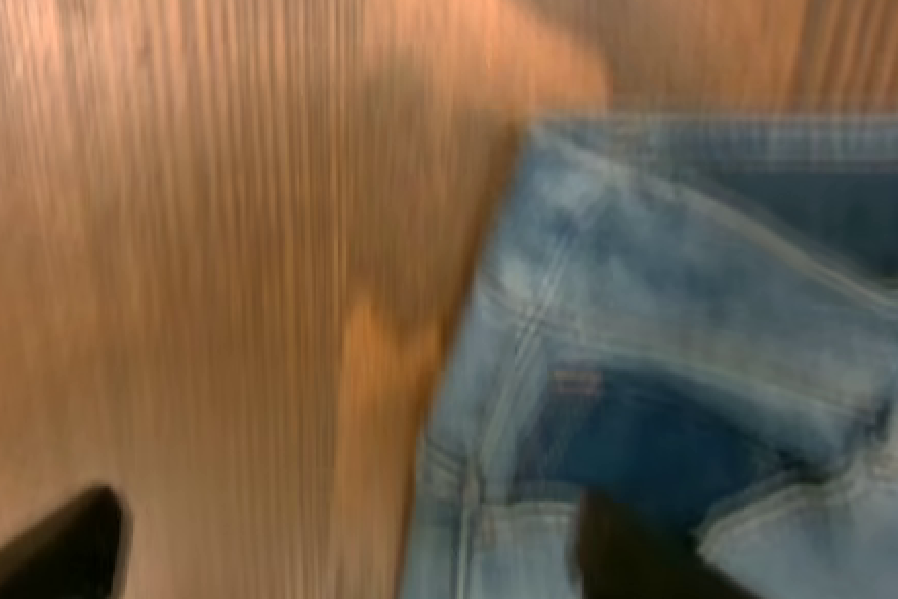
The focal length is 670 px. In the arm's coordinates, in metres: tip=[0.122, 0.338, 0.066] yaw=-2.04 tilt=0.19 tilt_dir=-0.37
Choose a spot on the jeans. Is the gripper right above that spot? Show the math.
Jeans: pixel (726, 366)
Going straight down, the gripper lands at: (354, 330)
Offset right in the image: about 0.092 m
Offset up in the image: about -0.005 m
Image right, in the arm's axes = (cos(yaw), sin(yaw)) = (cos(-2.04), sin(-2.04)) = (-0.452, -0.892)
Image up, in the arm's axes = (-sin(yaw), cos(yaw)) = (0.892, -0.452)
Move = offset right * image right + offset up * image up = 0.092 * (-0.452, -0.892) + (-0.005) * (0.892, -0.452) = (-0.046, -0.080) m
Goal = tip + move = (0.122, 0.338) + (-0.046, -0.080) = (0.076, 0.258) m
Length of the move = sqrt((-0.046)^2 + (-0.080)^2) = 0.092 m
Lined up (within 0.02 m)? 0.092 >= 0.02, so no
